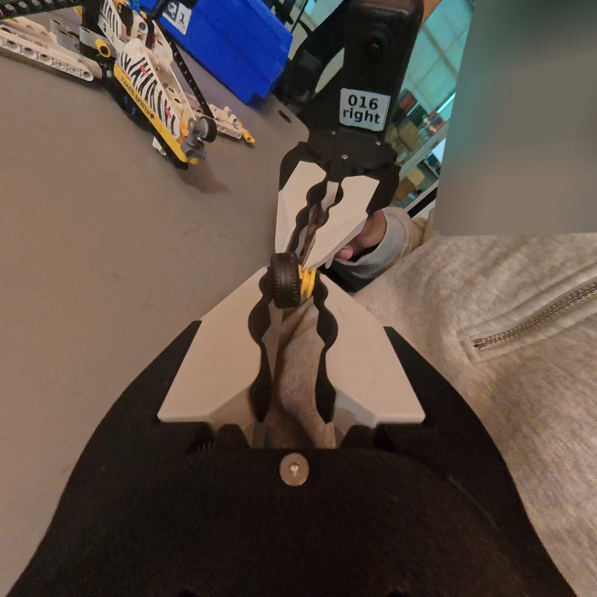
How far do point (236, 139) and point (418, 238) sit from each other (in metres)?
0.265

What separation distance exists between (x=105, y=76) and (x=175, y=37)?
25.2 centimetres

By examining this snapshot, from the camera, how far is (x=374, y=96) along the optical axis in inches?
7.48

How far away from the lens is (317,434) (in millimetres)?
156

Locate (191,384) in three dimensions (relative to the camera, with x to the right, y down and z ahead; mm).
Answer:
(-31, 25, 71)

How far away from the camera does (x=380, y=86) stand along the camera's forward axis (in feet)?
0.599

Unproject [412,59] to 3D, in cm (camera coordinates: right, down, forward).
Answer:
(187.0, -393.7, 412.1)

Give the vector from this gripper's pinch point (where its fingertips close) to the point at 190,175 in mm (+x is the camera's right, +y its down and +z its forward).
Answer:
(-100, -99, 80)

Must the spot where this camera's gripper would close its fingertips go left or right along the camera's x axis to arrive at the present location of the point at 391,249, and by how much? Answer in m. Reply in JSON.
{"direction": "right", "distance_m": 0.102}

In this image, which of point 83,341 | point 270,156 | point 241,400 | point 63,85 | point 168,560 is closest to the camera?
point 168,560

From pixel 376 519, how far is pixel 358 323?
0.195ft

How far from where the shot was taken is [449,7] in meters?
3.868

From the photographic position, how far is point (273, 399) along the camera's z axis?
0.167 m

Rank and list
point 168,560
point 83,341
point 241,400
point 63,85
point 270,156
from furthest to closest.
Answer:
point 270,156, point 63,85, point 83,341, point 241,400, point 168,560

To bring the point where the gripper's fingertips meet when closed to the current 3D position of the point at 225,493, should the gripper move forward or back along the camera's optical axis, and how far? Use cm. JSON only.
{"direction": "back", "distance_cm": 10.6}

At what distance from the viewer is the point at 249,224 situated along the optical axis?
9.78 inches

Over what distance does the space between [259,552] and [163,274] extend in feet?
0.512

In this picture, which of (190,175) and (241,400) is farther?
(190,175)

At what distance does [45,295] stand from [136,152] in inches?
5.80

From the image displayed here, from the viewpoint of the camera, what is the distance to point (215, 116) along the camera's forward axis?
30.6cm

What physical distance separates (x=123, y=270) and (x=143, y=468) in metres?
0.128

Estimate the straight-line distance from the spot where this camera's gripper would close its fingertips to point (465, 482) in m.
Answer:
0.119

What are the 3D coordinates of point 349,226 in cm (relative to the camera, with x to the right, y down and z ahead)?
(3.3, -4.7, 16.2)

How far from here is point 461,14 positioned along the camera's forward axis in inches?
154.69

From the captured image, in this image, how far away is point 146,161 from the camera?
0.206 meters

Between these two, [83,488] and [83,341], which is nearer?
[83,488]

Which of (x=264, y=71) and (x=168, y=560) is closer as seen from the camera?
(x=168, y=560)
